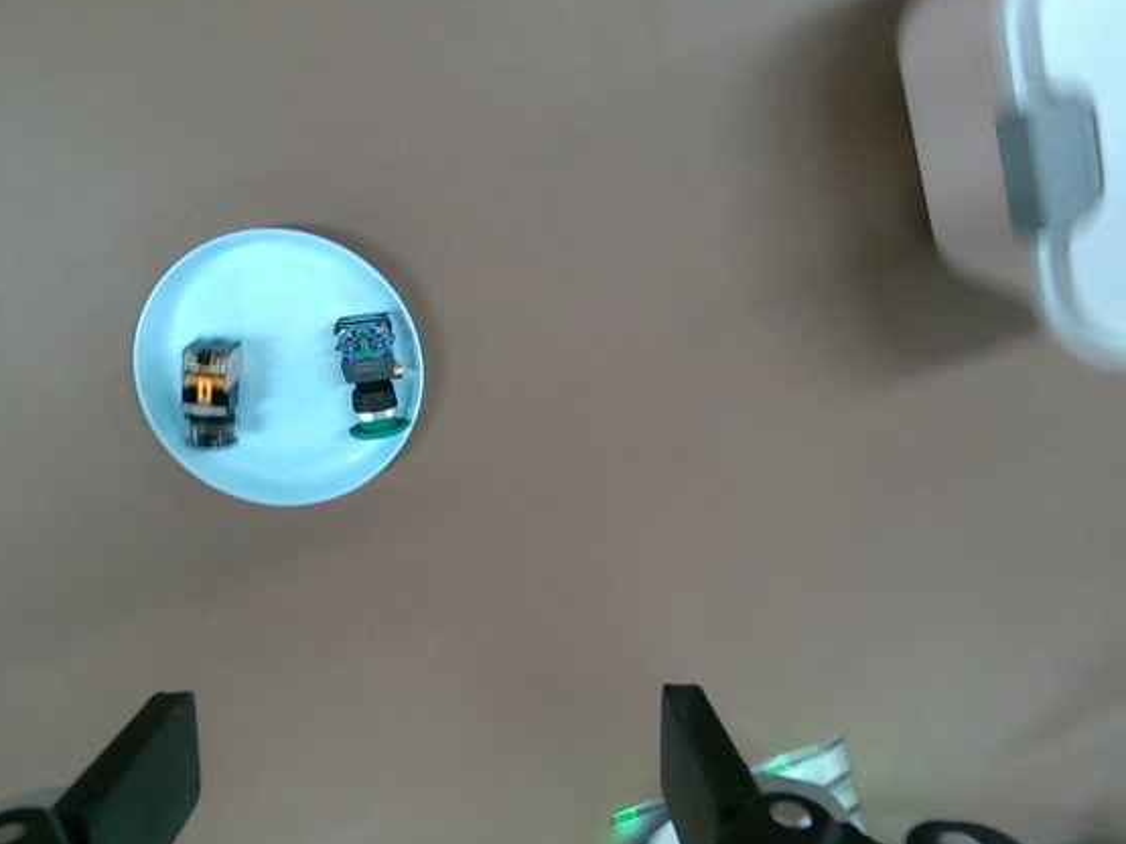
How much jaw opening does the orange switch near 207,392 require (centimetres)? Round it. roughly 3 centimetres
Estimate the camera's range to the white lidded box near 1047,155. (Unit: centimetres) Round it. roughly 35 centimetres
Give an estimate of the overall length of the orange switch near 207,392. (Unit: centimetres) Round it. roughly 7 centimetres
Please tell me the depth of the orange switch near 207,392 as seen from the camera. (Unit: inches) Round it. roughly 19 inches
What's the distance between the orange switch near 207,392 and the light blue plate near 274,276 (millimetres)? roughly 85 millimetres
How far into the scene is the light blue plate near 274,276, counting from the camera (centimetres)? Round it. roughly 50 centimetres
